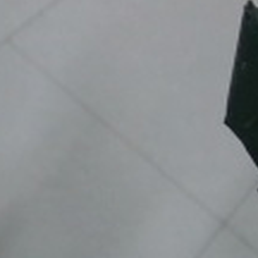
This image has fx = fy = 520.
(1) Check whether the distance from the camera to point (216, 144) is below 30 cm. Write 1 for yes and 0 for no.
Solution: 1
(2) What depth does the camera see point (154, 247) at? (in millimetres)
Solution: Maybe 153 mm.
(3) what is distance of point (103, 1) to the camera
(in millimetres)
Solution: Its depth is about 192 mm.
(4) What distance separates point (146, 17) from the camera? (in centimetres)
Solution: Its depth is about 19.2 cm.
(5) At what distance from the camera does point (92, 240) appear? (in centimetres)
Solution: Around 15.0 cm.
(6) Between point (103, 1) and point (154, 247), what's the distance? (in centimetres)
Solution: Best guess: 9.2 cm.
